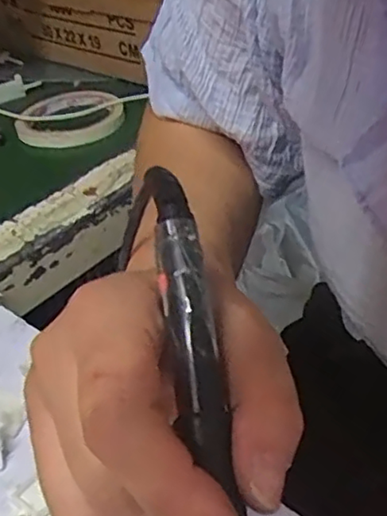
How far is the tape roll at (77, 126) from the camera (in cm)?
61.0
